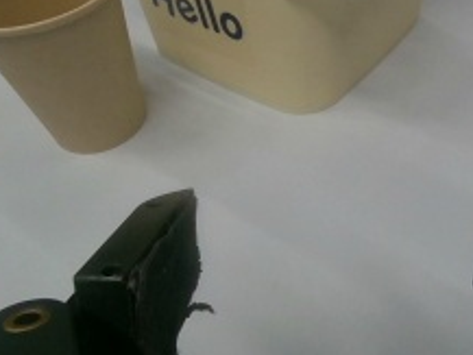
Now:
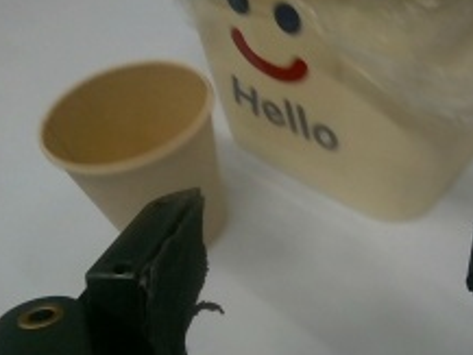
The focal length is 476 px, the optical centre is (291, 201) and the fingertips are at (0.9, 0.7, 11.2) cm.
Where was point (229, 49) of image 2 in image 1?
out of view
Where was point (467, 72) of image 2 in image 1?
out of view
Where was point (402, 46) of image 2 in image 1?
out of view
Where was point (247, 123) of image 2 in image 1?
[165, 25]
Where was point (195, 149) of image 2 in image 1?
[102, 18]
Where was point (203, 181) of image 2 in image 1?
[115, 67]
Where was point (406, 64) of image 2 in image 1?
out of view
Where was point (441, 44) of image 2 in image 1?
out of view
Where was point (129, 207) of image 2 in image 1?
[39, 79]
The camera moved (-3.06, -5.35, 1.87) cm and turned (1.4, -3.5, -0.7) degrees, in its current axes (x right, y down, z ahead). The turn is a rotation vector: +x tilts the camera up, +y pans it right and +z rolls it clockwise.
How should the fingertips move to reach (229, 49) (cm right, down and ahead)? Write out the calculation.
Match in image 1: out of view, so can't triangulate
Depth by eye ≈ 22.8 cm
Right of the camera = (x - centre x) · depth / focal length = (229 - 291) · 22.8 / 476 = -3.0 cm
Down from the camera = (y - centre y) · depth / focal length = (49 - 201) · 22.8 / 476 = -7.3 cm
From the fingertips = (right, down, depth) - fingertips = (-3.0, -7.3, 22.8) - (0.9, 0.7, 11.2) = (-3.9, -8.0, 11.6) cm
Between the fingers? no
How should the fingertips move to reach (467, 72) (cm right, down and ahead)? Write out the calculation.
Match in image 1: out of view, so can't triangulate
Depth by eye ≈ 16.6 cm
Right of the camera = (x - centre x) · depth / focal length = (467 - 291) · 16.6 / 476 = 6.1 cm
Down from the camera = (y - centre y) · depth / focal length = (72 - 201) · 16.6 / 476 = -4.5 cm
From the fingertips = (right, down, depth) - fingertips = (6.1, -4.5, 16.6) - (0.9, 0.7, 11.2) = (5.2, -5.2, 5.4) cm
Between the fingers? no
